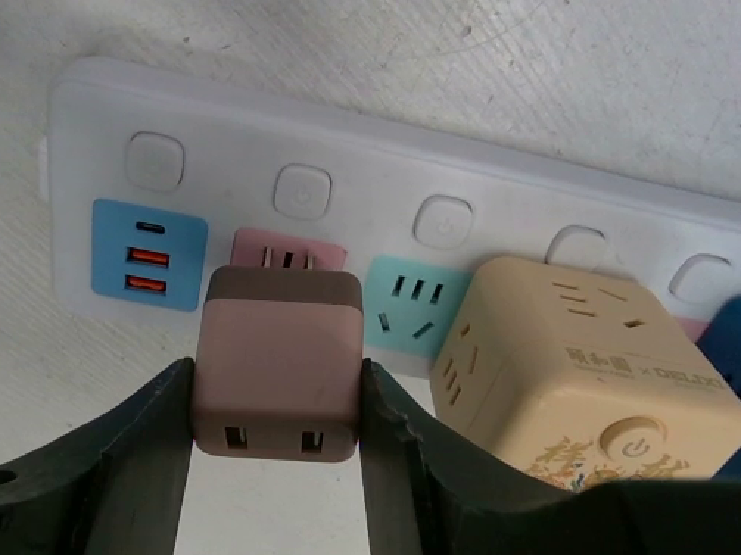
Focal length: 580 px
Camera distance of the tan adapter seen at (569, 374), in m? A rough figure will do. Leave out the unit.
0.13
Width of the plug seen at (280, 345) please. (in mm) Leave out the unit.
39
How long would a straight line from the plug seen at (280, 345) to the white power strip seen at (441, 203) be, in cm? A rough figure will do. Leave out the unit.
6
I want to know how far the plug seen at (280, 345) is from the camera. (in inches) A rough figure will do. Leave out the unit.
5
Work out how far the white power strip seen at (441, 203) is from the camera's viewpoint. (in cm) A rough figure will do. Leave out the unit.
16
